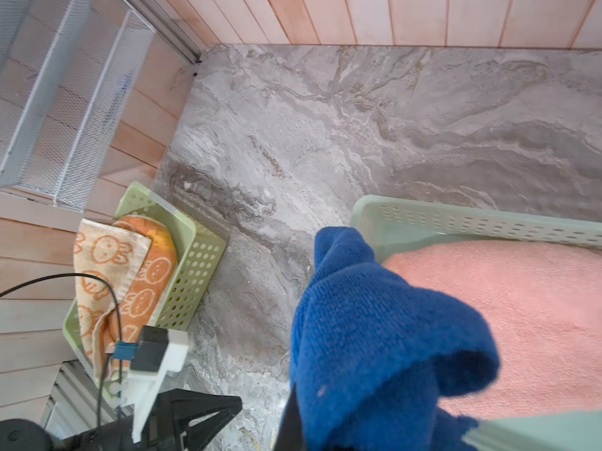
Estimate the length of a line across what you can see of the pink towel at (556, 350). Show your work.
True span ≈ 16.2 cm
Edges: (553, 413), (562, 245)
Span in pixels = √((562 − 553)² + (413 − 245)²) = 168 px
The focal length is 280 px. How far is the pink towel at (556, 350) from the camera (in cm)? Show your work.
Depth = focal length × true span / span in pixels = 280 × 16.2 / 168 = 27.0 cm
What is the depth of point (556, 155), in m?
0.319
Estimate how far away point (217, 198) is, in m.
0.528
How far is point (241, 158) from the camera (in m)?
0.522
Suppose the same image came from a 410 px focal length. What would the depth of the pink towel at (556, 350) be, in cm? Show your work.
Depth = focal length × true span / span in pixels = 410 × 16.2 / 168 = 39.5 cm
